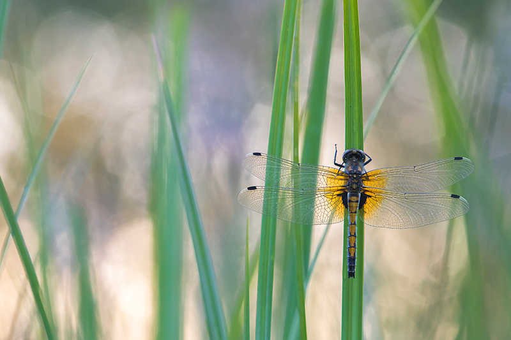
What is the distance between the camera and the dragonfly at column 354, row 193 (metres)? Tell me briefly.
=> The camera is separated from the dragonfly at column 354, row 193 by 0.110 m.
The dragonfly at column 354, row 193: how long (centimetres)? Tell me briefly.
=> The overall length of the dragonfly at column 354, row 193 works out to 6.0 cm.
